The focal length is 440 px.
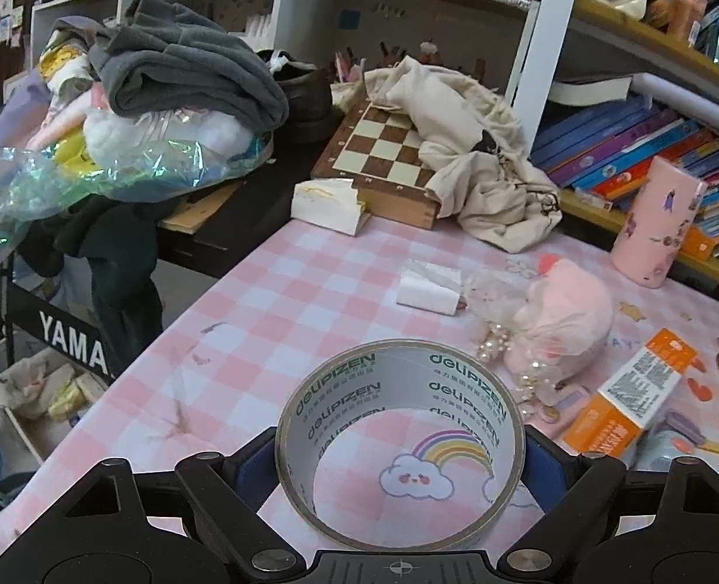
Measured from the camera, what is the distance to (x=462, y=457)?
24.9 centimetres

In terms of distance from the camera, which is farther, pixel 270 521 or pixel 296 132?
pixel 296 132

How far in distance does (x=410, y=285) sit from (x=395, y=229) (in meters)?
0.142

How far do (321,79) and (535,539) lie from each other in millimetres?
534

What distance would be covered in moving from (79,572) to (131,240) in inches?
14.91

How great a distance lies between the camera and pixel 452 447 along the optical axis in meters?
0.254

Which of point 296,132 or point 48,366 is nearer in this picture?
point 296,132

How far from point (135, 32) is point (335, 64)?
494 mm

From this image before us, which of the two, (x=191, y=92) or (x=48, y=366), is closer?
(x=191, y=92)

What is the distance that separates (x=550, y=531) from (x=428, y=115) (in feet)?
1.491

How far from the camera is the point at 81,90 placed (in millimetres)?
463

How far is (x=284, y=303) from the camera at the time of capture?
35.0 cm

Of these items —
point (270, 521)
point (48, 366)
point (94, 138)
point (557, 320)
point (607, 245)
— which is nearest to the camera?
point (270, 521)

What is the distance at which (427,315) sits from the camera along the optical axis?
0.363 m

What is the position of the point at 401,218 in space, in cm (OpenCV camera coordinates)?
(4.7, -8.5, 49.4)

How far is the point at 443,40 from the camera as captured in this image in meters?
0.741

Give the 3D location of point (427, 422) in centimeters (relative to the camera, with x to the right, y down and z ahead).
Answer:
(4.3, 8.4, 26.9)

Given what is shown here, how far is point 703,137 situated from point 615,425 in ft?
1.844

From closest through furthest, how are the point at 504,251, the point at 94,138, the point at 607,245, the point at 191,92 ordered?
the point at 94,138, the point at 191,92, the point at 504,251, the point at 607,245

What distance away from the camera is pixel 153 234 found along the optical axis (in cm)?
38.7

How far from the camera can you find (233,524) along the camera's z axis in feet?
0.225

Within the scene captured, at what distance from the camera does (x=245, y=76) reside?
15.67 inches

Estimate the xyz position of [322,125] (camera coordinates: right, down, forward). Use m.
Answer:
(-0.049, -0.207, 0.515)
